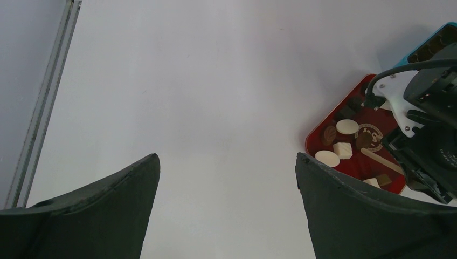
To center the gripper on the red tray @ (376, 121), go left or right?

right

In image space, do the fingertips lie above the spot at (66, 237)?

yes

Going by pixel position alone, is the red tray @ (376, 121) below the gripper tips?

no

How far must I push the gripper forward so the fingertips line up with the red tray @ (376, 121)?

208 mm

